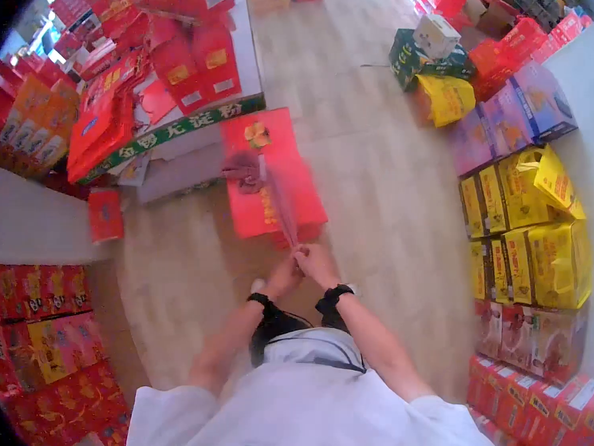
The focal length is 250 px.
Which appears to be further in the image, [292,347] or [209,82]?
[209,82]

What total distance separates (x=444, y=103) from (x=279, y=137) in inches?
52.30

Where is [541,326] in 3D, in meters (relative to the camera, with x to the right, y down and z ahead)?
(1.372, 0.597, 0.772)

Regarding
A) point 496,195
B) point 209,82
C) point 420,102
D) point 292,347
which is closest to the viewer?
point 292,347

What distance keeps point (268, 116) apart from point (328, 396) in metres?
0.82

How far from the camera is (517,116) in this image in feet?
2.91

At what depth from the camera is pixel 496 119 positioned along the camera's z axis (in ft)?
3.47

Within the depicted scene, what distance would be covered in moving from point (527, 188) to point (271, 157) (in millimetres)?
1399

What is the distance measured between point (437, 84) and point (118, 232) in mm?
2519

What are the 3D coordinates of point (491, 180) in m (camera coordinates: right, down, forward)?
(1.265, -0.296, 1.232)

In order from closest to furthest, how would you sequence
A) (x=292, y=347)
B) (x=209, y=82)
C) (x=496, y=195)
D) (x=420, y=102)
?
(x=292, y=347), (x=209, y=82), (x=496, y=195), (x=420, y=102)

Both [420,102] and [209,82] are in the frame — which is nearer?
[209,82]

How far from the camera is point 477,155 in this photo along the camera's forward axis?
4.278 feet

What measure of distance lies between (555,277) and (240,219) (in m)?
1.46

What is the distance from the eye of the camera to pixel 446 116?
4.496 feet

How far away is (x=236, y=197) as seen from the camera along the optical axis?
2.461 ft

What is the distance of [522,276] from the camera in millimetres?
933

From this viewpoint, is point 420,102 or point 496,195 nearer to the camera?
point 496,195

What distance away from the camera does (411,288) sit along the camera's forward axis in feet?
5.16

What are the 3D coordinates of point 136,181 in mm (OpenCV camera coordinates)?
(-1116, -284, 1416)

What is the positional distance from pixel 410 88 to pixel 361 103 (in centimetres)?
43.9

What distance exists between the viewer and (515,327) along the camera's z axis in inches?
40.77

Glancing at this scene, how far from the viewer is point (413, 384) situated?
0.31 meters
